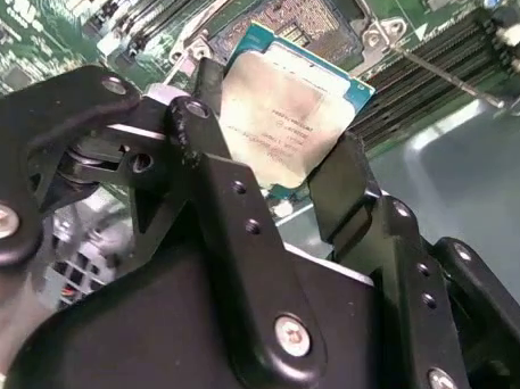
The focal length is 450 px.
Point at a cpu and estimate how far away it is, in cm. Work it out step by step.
Location: (290, 115)
Edge pixels: (223, 82), (332, 145)
Span in the image = √((332 − 223)² + (145 − 82)²) = 126 px
Real span ≈ 4.3 cm
Depth = focal length × real span / span in the image = 450 × 4.3 / 126 = 15.4 cm
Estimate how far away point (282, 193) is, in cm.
16.6
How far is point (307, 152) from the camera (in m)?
0.154
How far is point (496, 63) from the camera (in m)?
0.229
